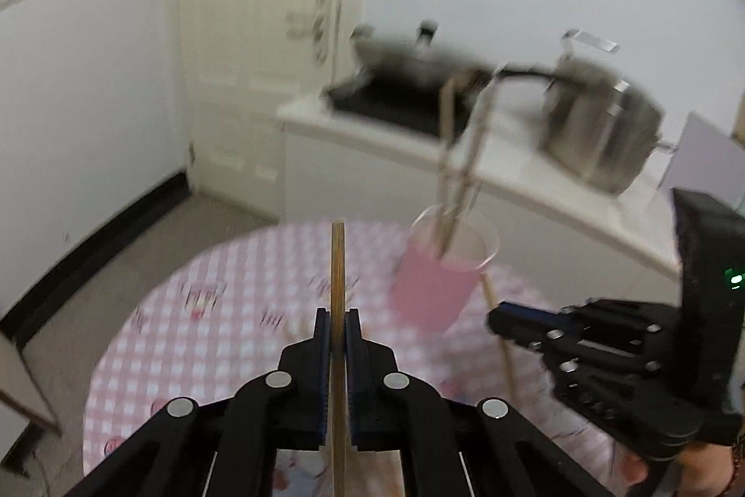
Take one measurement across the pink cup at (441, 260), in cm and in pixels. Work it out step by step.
Actual size ≈ 12.9 cm
Endpoints: (405, 323), (469, 212)
Size in the image = √((469 − 405)² + (323 − 212)²) = 128 px
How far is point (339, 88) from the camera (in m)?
0.59
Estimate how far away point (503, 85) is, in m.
0.74
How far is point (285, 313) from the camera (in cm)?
32.7
